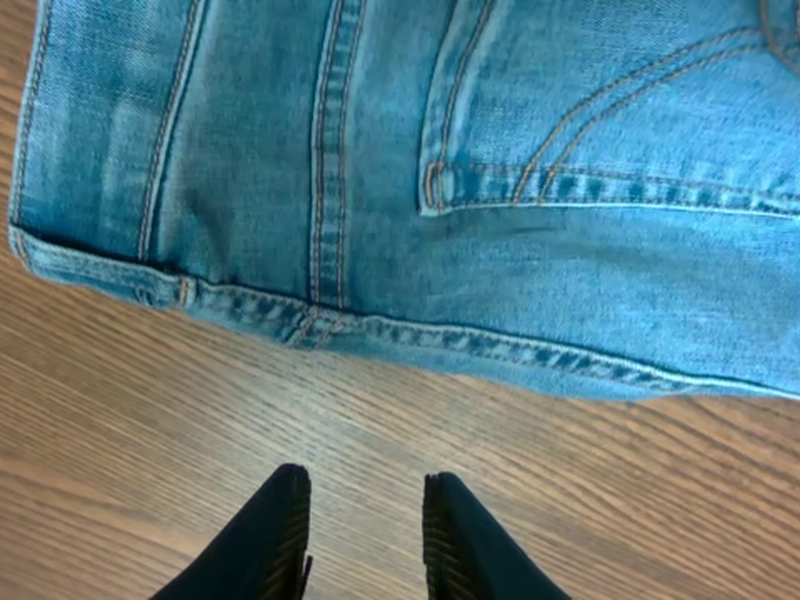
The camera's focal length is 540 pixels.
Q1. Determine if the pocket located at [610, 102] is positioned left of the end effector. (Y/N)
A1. N

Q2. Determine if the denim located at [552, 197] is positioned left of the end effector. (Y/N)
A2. N

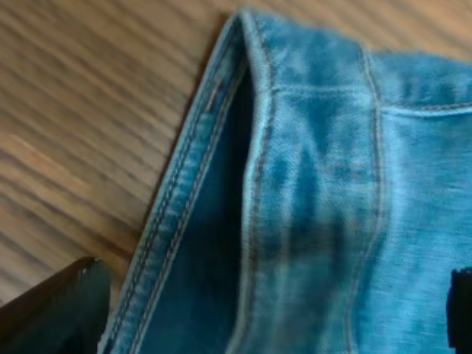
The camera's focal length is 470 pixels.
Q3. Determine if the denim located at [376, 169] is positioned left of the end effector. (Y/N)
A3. N

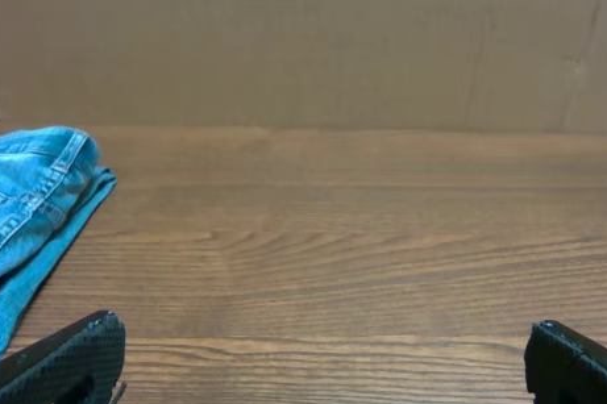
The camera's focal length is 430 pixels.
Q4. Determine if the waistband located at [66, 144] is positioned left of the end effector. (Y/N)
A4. Y

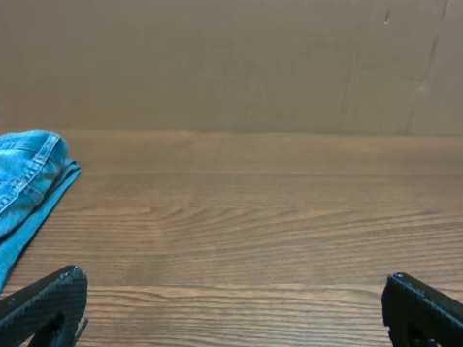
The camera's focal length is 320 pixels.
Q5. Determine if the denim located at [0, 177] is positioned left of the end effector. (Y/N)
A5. Y

